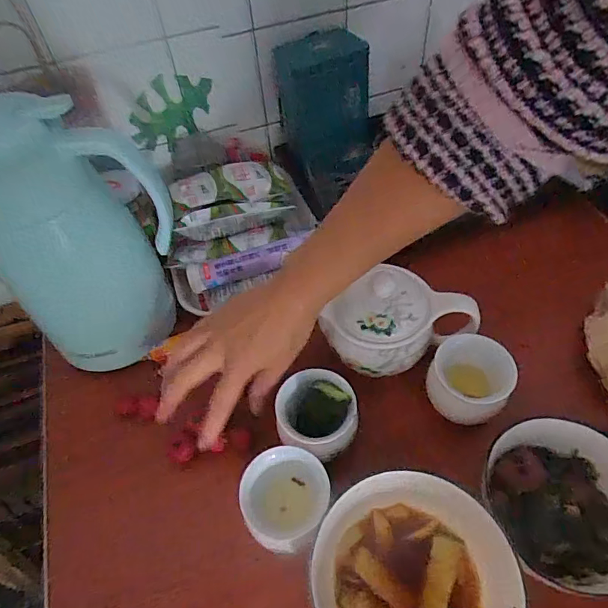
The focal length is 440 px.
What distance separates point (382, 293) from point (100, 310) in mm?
259

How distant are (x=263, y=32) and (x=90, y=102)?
0.697 feet

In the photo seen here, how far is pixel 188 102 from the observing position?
0.545 meters

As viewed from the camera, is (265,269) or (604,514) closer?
(604,514)

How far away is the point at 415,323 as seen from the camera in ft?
1.237

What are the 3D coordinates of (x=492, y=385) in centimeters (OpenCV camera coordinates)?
(15.3, 6.7, 36.1)

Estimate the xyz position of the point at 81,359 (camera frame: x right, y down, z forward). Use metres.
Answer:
(-0.220, 0.055, 0.438)

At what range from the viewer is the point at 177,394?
0.358 metres

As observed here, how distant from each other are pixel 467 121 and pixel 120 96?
0.440 metres

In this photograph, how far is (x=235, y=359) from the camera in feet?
1.144

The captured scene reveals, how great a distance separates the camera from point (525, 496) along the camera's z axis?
340mm

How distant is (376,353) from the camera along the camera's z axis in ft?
1.245

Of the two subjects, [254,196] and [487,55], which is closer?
[487,55]

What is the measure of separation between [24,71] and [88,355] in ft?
0.979

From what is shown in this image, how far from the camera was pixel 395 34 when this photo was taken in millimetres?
596

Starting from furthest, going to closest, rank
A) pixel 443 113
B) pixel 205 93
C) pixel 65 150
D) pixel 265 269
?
1. pixel 205 93
2. pixel 265 269
3. pixel 65 150
4. pixel 443 113

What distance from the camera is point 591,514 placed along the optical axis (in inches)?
12.88

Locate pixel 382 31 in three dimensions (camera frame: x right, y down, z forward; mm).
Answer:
(104, -358, 583)

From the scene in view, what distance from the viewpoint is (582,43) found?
0.192 m

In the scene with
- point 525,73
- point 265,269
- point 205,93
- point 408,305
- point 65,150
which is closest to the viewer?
point 525,73

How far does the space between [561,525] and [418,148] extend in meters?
0.290

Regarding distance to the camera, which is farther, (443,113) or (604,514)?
(604,514)

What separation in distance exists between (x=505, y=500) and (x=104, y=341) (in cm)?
37.8
